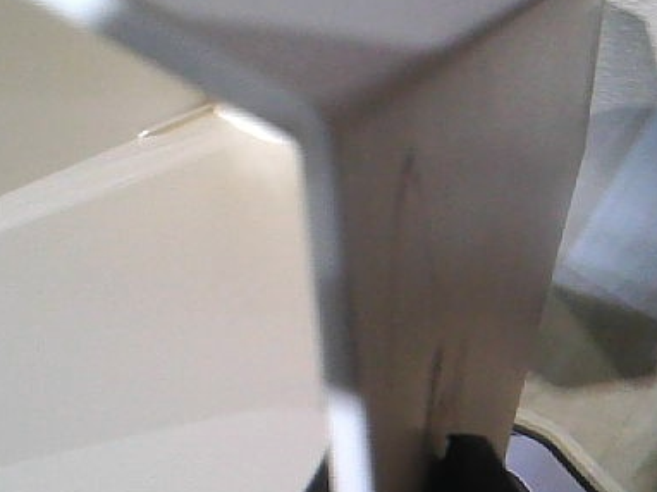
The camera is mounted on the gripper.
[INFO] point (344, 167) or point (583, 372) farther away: Point (583, 372)
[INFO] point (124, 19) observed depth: 7 cm
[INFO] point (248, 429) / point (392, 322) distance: 22 cm
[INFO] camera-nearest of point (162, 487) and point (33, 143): Point (162, 487)
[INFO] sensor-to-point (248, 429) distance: 30 cm
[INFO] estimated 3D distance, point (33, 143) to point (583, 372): 45 cm
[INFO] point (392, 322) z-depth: 9 cm
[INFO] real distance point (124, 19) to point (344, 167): 2 cm
